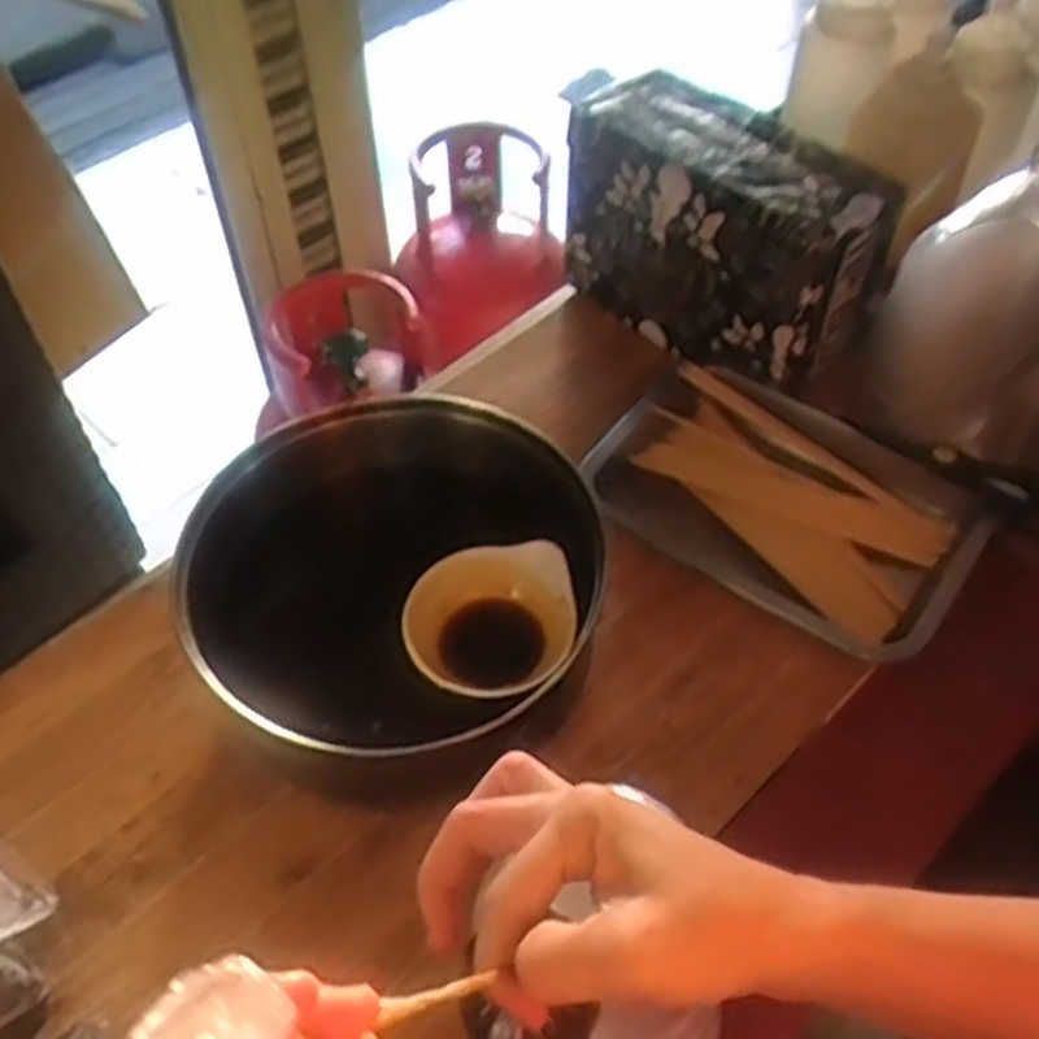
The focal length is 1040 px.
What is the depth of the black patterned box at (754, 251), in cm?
83.9
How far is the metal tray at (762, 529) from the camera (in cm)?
74.8
